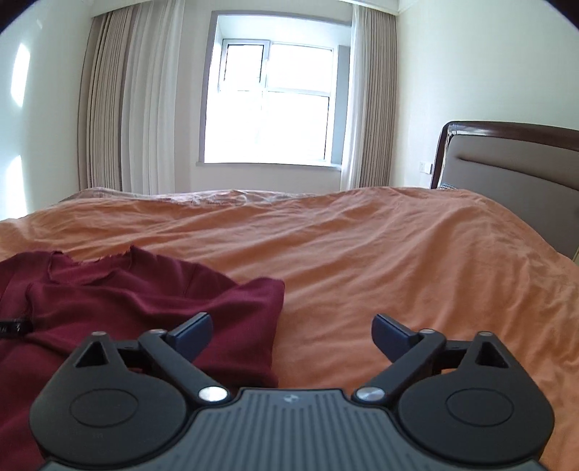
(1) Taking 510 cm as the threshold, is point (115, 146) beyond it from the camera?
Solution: No.
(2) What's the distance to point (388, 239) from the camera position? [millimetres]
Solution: Approximately 472 mm.
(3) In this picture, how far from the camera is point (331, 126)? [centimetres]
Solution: Approximately 306.7 cm.
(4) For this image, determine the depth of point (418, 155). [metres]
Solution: Approximately 2.049 m.
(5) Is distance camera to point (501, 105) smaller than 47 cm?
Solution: No.
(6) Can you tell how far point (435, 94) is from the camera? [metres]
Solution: Approximately 1.655 m.
